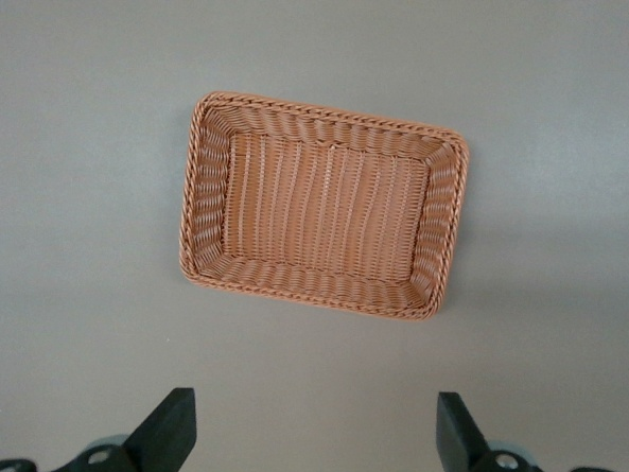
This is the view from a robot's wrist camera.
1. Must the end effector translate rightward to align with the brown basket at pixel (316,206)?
No
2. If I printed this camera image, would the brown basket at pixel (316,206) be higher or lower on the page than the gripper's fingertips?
Higher
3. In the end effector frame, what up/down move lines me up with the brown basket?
100mm up
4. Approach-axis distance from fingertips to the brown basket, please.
423mm
